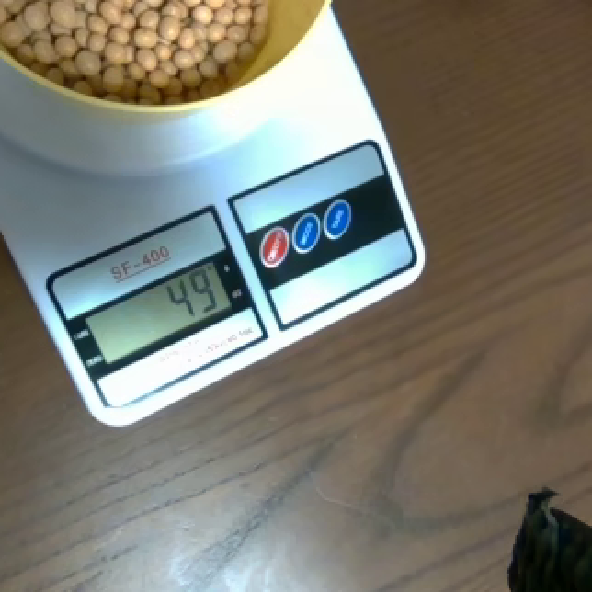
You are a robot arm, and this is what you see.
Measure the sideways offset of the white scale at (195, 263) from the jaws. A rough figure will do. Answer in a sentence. The left/right displacement of the white scale relative to the tool tip is 18 mm left.
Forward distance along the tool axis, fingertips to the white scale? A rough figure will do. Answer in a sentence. Projected onto the approach axis, the distance from the fingertips to the white scale comes to 141 mm.
